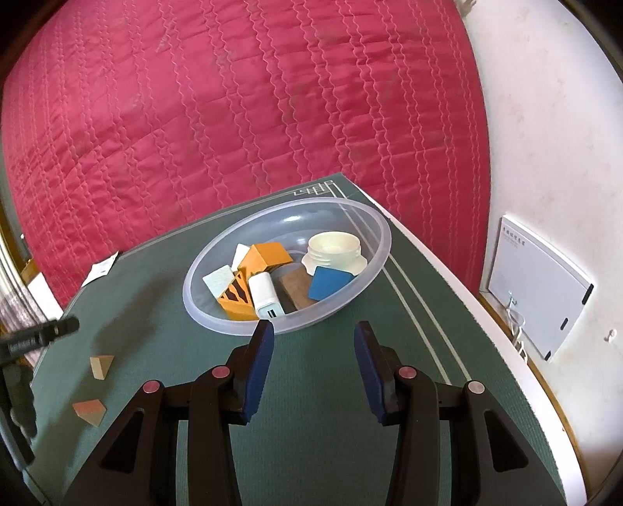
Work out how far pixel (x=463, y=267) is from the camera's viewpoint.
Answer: 72.9 centimetres
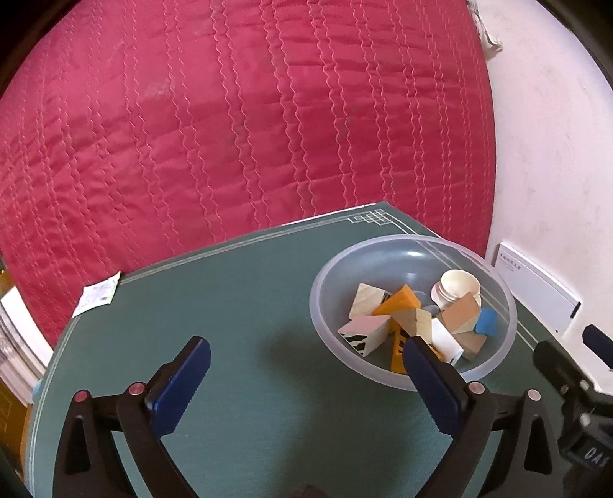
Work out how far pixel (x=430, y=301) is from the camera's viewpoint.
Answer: 24.1 centimetres
